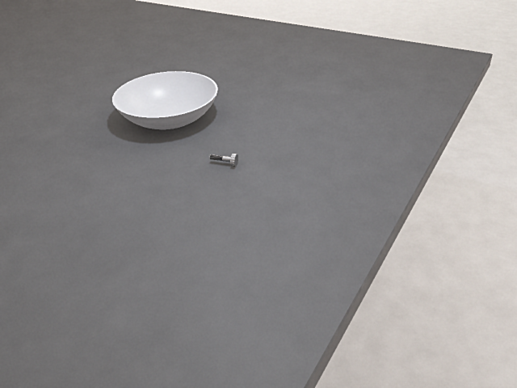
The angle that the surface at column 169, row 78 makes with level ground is 62°.
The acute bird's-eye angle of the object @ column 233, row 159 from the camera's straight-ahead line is 72°.
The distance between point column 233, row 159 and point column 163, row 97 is 0.264 metres.
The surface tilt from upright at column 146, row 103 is 56°.
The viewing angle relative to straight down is 53°.
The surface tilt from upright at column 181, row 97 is 55°.
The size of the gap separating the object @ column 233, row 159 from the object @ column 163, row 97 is 0.088 metres.
